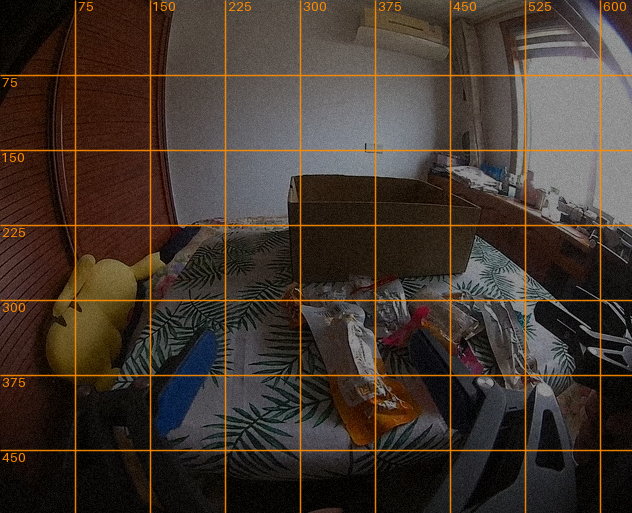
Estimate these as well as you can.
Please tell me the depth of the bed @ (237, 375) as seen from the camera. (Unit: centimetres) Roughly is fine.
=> 21
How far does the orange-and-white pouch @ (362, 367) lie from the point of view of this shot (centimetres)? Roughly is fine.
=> 20
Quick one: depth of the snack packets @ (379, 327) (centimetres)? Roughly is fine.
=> 26
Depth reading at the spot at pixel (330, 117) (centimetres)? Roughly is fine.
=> 182
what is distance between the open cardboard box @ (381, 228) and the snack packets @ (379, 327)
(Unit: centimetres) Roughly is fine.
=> 13
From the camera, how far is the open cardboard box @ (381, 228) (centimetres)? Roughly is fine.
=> 32
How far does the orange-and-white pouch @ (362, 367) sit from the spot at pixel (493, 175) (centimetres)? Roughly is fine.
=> 208
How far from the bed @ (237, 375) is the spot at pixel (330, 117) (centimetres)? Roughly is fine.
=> 211
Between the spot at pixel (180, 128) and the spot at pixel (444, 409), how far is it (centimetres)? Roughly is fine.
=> 242
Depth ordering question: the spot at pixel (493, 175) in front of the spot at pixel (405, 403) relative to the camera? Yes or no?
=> no
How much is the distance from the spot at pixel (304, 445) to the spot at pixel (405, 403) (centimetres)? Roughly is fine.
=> 9
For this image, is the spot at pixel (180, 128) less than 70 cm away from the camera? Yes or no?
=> no
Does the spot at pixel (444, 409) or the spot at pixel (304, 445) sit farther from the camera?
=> spot at pixel (304, 445)
